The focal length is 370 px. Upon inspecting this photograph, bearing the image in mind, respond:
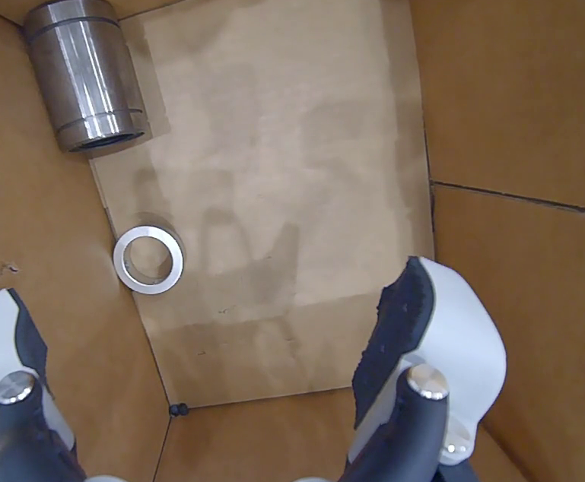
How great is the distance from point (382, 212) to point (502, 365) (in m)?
0.176

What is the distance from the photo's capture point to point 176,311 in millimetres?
257

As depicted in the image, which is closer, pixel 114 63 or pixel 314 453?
pixel 114 63

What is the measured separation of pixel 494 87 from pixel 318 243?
129 millimetres

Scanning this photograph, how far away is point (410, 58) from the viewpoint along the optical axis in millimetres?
228

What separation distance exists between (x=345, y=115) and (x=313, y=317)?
0.449ft

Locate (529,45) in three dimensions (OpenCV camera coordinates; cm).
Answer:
(8.4, -6.9, 14.2)

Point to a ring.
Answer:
(149, 259)

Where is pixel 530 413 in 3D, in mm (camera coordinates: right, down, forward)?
(110, 79, 176)

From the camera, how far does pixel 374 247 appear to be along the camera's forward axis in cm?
25.8

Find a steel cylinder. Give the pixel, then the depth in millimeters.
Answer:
[84,83], 172 millimeters

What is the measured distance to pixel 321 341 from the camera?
27.2cm

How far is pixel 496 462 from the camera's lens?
19.8 cm

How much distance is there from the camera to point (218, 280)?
25.4cm

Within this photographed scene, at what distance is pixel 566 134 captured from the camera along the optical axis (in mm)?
134

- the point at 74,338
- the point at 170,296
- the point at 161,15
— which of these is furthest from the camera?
the point at 170,296

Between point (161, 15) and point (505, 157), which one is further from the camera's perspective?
point (161, 15)

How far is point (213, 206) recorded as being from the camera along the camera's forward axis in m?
0.241

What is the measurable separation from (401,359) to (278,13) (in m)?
0.208
